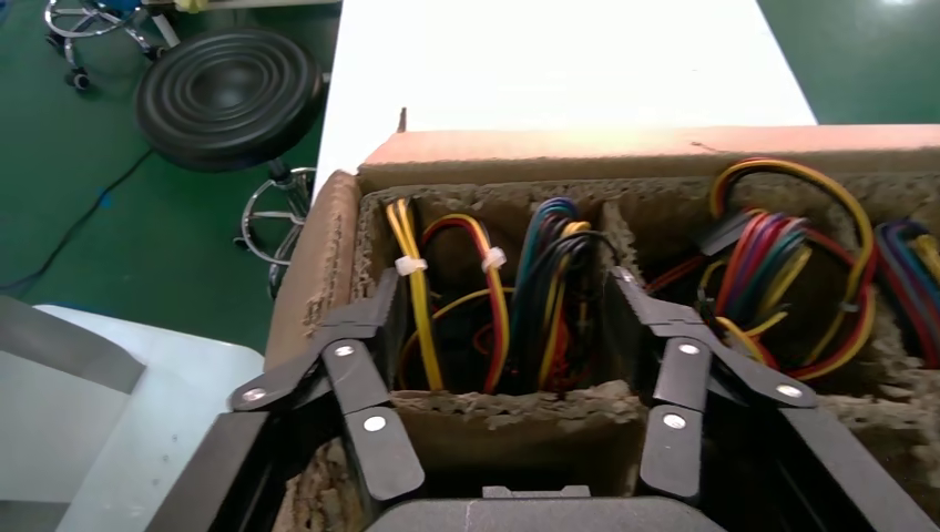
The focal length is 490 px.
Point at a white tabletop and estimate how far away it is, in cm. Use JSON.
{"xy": [555, 57], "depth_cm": 65.0}
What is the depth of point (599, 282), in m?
0.182
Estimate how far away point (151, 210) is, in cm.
137.3
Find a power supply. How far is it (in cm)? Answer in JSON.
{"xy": [548, 300], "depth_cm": 16.4}
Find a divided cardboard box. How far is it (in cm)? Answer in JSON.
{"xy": [521, 426], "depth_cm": 15.9}
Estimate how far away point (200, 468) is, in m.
0.078
